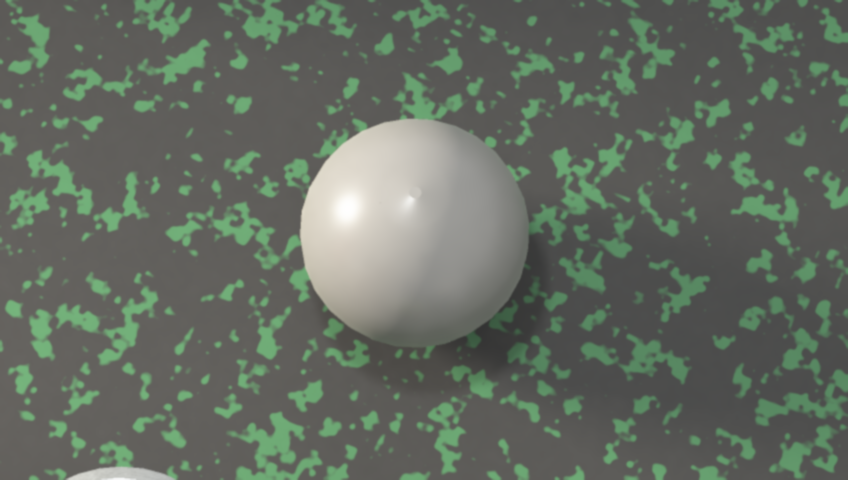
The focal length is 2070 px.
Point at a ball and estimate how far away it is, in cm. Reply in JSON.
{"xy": [414, 233], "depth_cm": 61.8}
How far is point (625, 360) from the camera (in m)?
0.678
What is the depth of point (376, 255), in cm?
62.0
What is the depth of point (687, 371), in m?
0.677
